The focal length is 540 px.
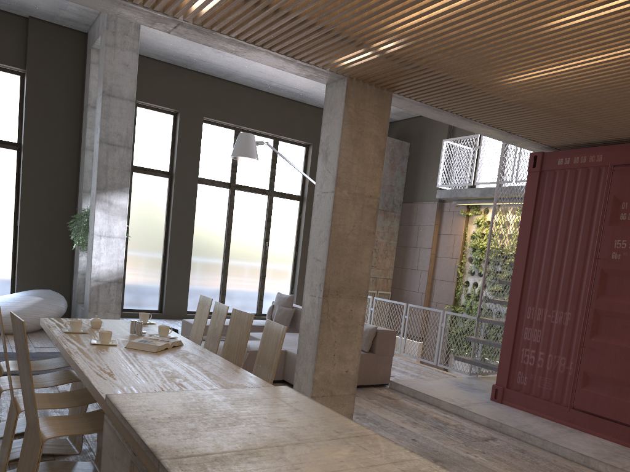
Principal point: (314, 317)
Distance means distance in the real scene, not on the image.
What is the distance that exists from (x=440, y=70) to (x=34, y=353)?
592cm

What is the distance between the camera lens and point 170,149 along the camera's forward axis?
438 inches

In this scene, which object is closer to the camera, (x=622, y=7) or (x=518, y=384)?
(x=622, y=7)

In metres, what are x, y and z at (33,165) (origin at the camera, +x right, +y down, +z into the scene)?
(-4.91, -2.64, 9.40)

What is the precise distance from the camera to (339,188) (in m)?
4.84

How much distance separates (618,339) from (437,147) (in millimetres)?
7475

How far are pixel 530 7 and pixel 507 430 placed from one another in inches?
162

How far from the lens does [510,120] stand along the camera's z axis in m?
5.46

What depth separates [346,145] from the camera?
4809 mm

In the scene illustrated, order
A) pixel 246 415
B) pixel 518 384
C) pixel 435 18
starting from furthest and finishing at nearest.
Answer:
pixel 518 384 → pixel 435 18 → pixel 246 415

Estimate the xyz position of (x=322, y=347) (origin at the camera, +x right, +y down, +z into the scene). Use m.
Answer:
(0.07, 0.28, 5.01)

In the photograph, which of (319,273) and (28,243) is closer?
(319,273)

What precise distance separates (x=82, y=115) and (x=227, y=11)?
712cm

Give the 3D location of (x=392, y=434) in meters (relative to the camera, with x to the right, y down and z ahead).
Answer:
(0.77, 1.17, 5.40)

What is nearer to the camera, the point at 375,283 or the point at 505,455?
the point at 505,455

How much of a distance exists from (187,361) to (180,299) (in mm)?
8170

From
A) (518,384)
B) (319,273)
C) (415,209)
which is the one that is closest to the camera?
(319,273)

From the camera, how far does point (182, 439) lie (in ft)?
6.96

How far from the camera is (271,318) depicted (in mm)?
9227

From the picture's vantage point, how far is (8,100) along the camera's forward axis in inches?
367

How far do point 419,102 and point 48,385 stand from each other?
411 centimetres

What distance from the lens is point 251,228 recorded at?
12403 mm

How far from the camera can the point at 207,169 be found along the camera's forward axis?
38.1 feet
